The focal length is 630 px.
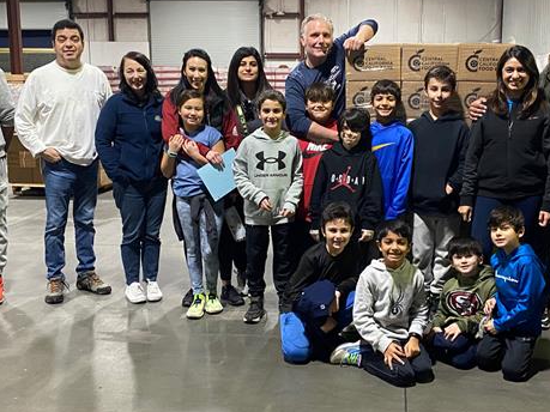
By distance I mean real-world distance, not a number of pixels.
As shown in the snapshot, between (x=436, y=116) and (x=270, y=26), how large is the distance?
1395 cm

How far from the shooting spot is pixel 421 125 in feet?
11.6

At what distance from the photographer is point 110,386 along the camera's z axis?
3076mm

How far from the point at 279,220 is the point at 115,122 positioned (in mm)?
1208

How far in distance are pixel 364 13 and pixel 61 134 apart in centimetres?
1327

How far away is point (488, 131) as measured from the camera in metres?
3.32

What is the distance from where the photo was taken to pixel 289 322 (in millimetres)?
3329

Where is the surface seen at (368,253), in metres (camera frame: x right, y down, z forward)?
(0.51, 0.26, 3.39)

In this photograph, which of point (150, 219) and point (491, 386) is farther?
point (150, 219)

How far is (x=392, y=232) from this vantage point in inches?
118

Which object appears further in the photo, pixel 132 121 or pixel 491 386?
pixel 132 121

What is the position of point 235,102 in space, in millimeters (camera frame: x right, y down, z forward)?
(-240, -643, 3927)

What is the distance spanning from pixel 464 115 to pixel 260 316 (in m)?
1.70

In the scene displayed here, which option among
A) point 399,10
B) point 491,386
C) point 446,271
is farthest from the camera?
point 399,10

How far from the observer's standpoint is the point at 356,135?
11.1 ft

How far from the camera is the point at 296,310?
3237 mm

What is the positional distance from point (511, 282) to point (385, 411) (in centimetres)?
88

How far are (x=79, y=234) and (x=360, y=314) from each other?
2.20m

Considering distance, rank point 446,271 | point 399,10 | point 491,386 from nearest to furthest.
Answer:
point 491,386, point 446,271, point 399,10

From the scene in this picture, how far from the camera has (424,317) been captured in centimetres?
310

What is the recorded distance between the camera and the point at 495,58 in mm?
4284

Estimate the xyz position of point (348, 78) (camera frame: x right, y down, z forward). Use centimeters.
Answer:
(53, -92, 450)
